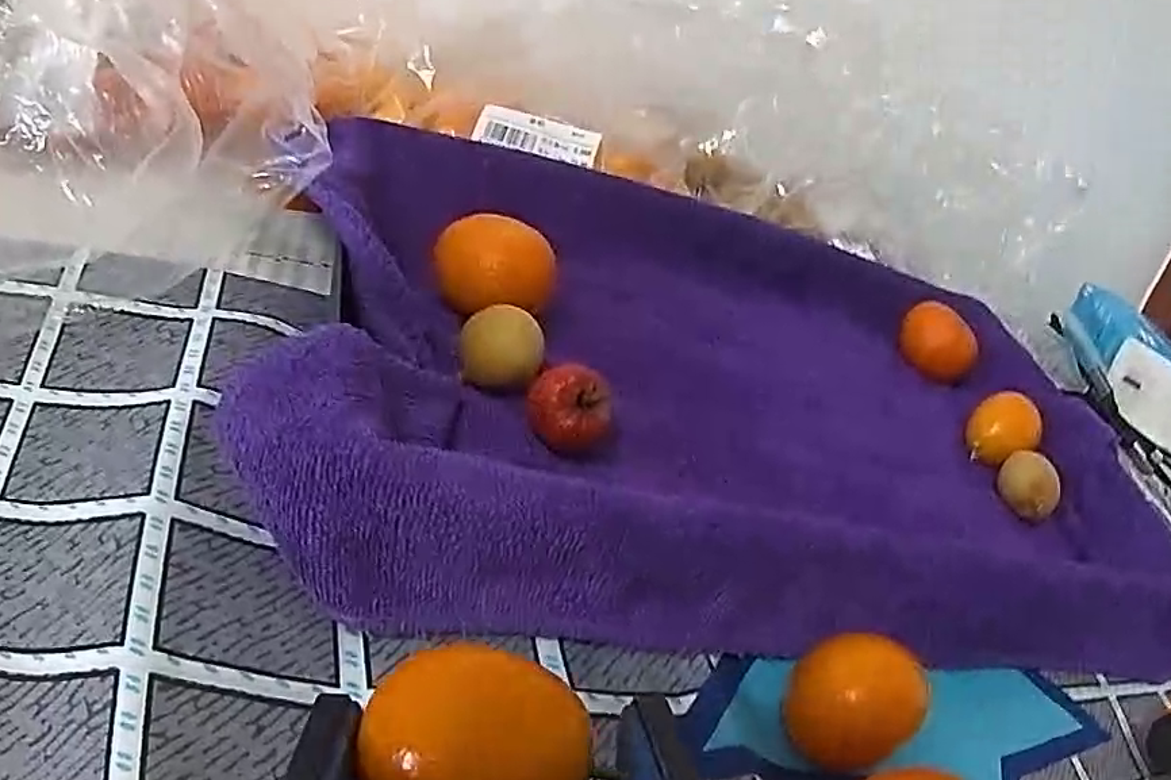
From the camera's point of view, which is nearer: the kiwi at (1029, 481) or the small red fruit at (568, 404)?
small red fruit
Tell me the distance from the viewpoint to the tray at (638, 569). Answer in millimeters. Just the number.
167
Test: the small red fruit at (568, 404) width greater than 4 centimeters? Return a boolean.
False
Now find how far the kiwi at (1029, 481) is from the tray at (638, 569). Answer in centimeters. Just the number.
20.6
